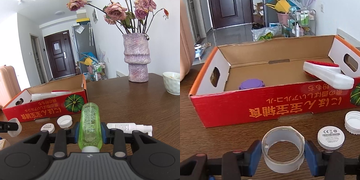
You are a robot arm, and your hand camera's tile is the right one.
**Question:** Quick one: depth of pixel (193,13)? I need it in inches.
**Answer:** 123.2 in

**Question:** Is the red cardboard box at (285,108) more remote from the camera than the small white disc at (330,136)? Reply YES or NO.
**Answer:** YES

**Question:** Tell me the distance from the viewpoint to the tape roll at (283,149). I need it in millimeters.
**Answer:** 230 mm

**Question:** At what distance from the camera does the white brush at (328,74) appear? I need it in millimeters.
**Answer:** 204 mm

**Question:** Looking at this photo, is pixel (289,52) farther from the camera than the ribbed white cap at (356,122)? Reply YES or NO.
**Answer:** YES

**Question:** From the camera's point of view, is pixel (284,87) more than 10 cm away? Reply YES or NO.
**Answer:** YES

